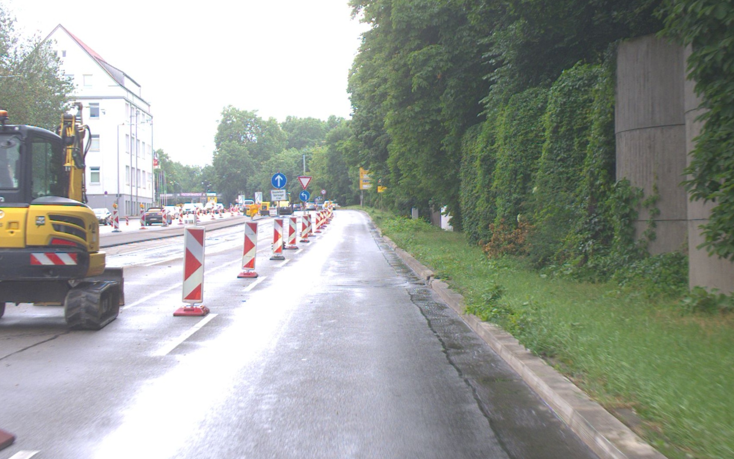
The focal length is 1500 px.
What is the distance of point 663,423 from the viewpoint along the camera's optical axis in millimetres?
9678

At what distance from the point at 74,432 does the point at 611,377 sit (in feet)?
13.2

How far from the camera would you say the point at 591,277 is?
24852mm

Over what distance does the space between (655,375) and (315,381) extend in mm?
3507

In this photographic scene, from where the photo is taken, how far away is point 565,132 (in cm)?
3251

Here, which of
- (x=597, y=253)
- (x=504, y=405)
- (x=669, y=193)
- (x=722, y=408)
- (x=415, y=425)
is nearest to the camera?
(x=722, y=408)

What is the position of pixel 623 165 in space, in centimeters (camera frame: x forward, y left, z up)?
(2678, -460, 114)

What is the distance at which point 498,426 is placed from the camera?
10.6 meters

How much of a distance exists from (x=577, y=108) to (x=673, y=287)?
11.4 m

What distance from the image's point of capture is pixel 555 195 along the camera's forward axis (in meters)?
30.4

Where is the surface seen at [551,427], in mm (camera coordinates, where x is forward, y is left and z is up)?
(10481, -1293, -1377)

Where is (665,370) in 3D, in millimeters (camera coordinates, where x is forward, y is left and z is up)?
(10987, -2194, -1033)

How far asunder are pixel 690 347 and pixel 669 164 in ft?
37.3

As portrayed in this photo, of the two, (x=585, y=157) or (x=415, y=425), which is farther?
(x=585, y=157)

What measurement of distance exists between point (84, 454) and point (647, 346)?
231 inches

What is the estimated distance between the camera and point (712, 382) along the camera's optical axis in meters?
10.3

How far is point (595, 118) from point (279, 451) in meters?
23.6

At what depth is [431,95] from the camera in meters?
52.6

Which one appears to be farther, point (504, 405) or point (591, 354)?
point (591, 354)

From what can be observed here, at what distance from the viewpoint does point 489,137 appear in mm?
47926

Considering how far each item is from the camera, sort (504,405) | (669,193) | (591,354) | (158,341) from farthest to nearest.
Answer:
1. (669,193)
2. (158,341)
3. (591,354)
4. (504,405)

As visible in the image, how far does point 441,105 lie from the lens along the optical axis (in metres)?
52.0

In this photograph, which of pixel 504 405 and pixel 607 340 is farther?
pixel 607 340
